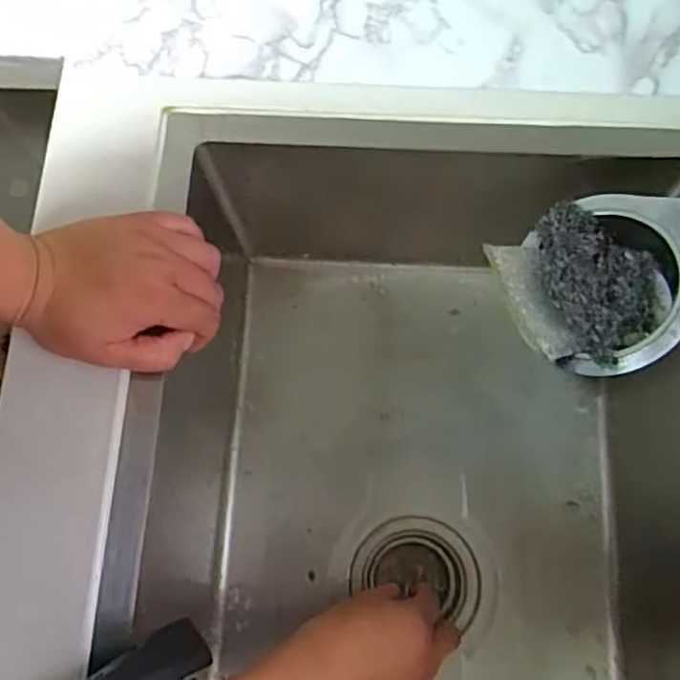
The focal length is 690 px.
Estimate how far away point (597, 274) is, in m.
0.457
